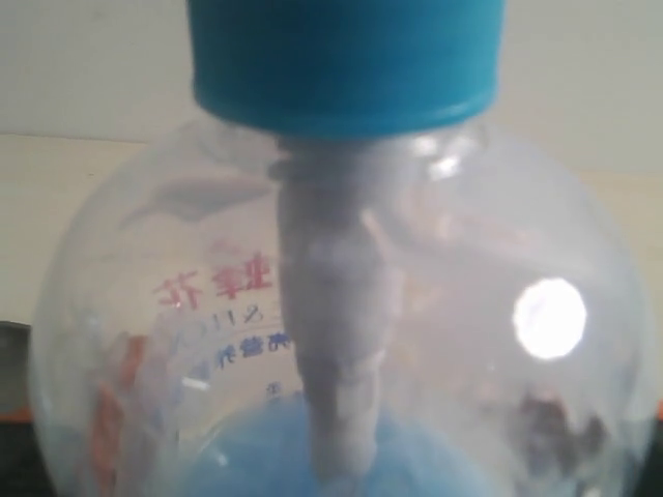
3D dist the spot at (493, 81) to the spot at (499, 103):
0.03m
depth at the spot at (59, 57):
0.49m
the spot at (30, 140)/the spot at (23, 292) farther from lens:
The spot at (30, 140)
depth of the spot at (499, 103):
0.49m
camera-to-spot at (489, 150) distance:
0.47m
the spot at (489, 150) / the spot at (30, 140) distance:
0.45m
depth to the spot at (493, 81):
0.47m
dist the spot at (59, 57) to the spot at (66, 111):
0.05m
